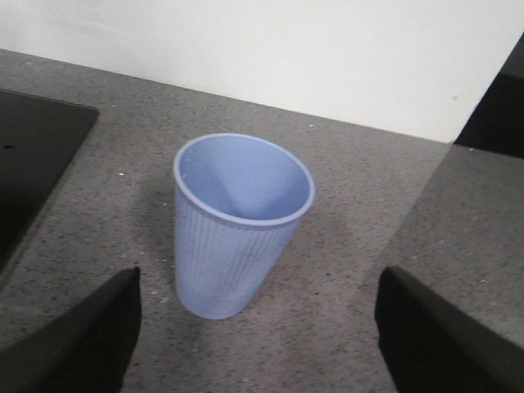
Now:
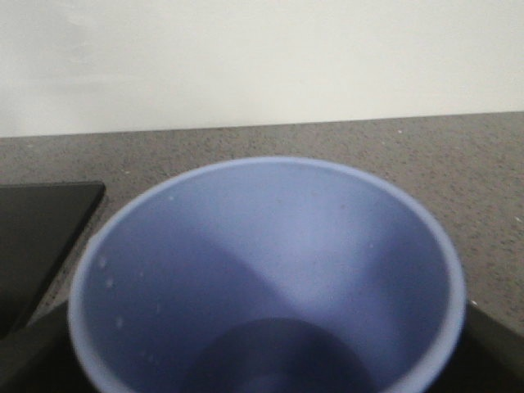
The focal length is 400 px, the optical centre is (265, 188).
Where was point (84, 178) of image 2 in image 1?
[80, 101]
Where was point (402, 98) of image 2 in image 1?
[318, 102]
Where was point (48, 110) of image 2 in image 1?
[50, 38]
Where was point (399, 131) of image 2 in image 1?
[311, 125]
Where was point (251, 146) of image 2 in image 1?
[208, 109]
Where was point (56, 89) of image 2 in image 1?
[62, 24]
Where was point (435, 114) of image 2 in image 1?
[337, 119]
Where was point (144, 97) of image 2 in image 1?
[132, 49]
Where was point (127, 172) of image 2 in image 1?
[113, 105]
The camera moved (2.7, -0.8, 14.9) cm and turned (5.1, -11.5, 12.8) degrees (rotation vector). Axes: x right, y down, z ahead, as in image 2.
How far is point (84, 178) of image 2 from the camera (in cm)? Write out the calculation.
Same point in image 1: (80, 101)
Lens distortion: small
Corrected for the turn = (80, 101) rotated by (-5.1, 11.5, -12.8) degrees = (162, 173)
Disparity in x = 162 − 84 = 78 px
Pixels from centre = 162 − 265 = -103 px
Depth = (focal length × move right − pixels from centre × move ahead) ÷ disparity = (400 × 2.7 − (-103) × 14.9) ÷ 78 = (1080 − (-1534.7)) ÷ 78 = 2614.7 ÷ 78 = 33.5 cm
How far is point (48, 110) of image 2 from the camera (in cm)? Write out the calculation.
Same point in image 1: (50, 38)
Lens distortion: small
Corrected for the turn = (50, 38) rotated by (-5.1, 11.5, -12.8) degrees = (127, 125)
Disparity in x = 127 − 48 = 79 px
Pixels from centre = 127 − 265 = -138 px
Depth = (focal length × move right − pixels from centre × move ahead) ÷ disparity = (400 × 2.7 − (-138) × 14.9) ÷ 79 = (1080 − (-2056.2)) ÷ 79 = 3136.2 ÷ 79 = 39.7 cm
